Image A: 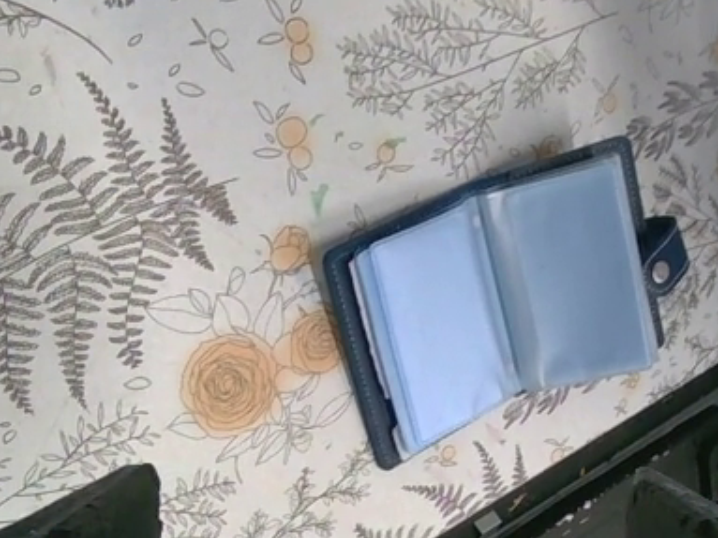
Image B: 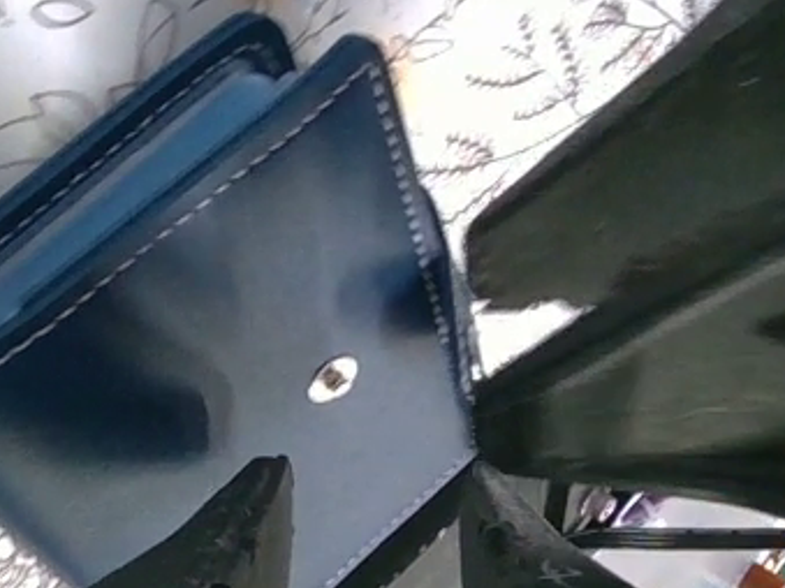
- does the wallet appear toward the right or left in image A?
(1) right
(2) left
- 1
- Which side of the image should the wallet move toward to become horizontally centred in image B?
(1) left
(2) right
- 2
